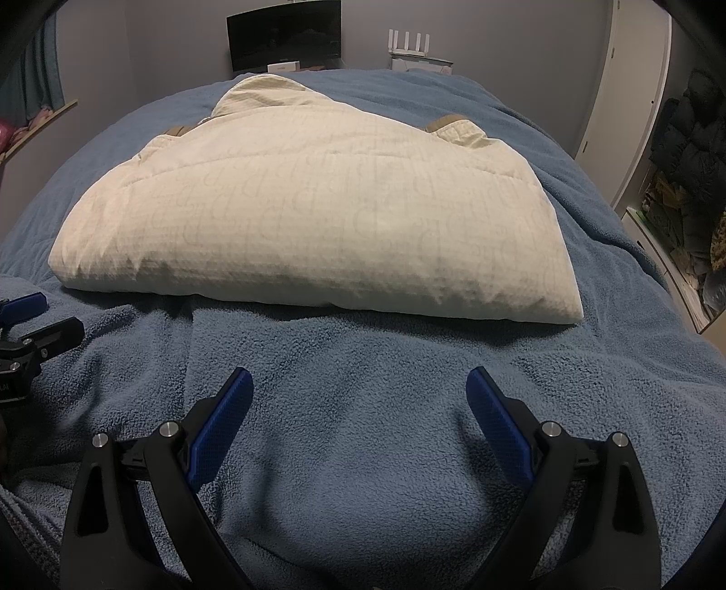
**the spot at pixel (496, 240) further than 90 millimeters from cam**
yes

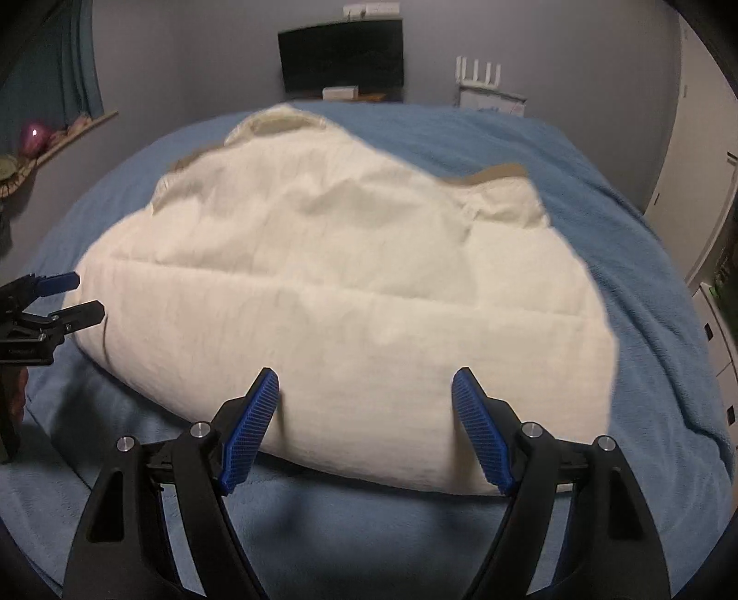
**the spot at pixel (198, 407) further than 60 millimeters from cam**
yes

